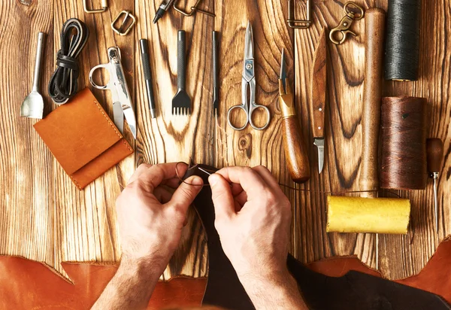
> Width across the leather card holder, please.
0.094 m
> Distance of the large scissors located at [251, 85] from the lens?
0.995 m
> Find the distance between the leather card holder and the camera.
0.997 m
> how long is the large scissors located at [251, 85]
0.147 m
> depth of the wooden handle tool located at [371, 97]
0.977 m
